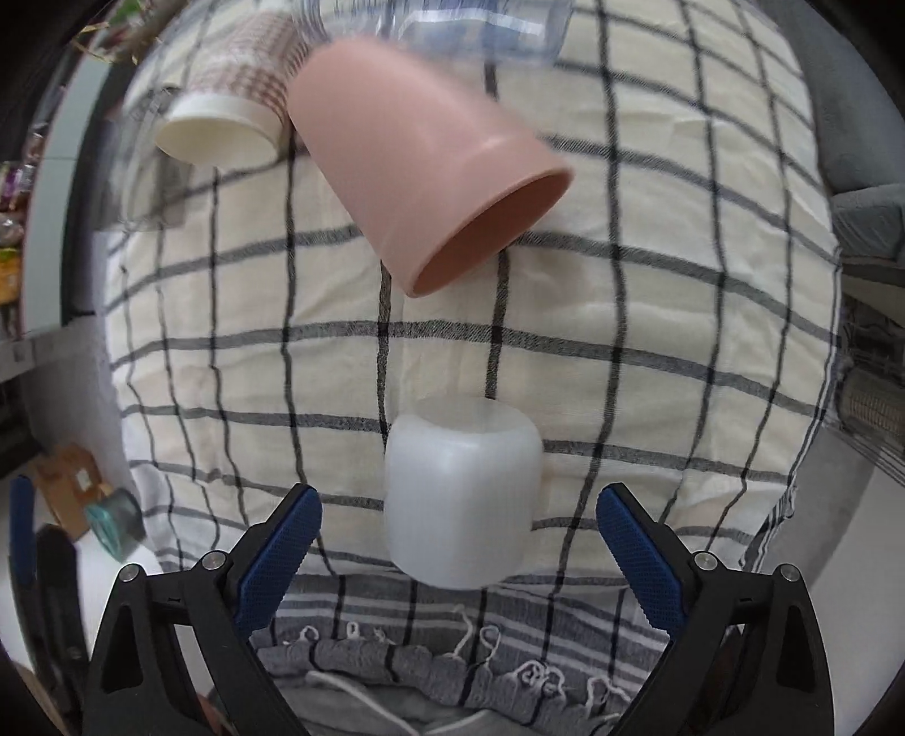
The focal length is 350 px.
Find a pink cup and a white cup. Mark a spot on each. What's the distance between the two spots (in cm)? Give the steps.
Pink cup: at (418, 164), depth ≈ 8.1 cm
White cup: at (461, 497), depth ≈ 11.6 cm
Difference in the image plane ≈ 9.9 cm
Depth difference = 11.6 - 8.1 = 3.5 cm
Straight-line distance = sqrt(difference in the image plane^2 + depth difference^2) = sqrt(9.9^2 + 3.5^2) = 10.5 cm
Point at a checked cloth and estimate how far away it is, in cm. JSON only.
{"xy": [651, 294], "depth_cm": 14.3}
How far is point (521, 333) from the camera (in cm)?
15.7
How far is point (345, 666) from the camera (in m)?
0.204
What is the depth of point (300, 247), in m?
0.157
